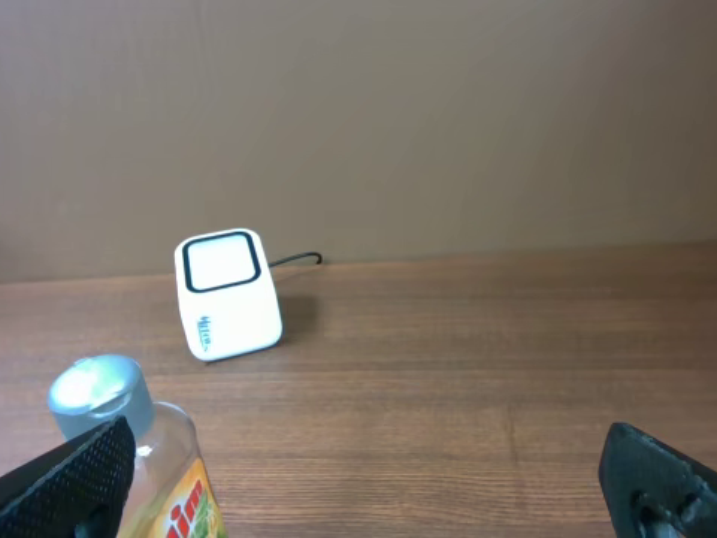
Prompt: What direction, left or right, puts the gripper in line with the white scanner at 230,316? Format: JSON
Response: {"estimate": "left"}

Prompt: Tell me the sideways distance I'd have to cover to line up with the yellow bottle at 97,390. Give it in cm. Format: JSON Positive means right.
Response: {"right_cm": -9.4}

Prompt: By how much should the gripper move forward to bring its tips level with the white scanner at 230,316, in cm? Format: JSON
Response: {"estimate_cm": 31.8}

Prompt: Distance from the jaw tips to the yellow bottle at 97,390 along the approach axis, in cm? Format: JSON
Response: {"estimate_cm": 6.2}

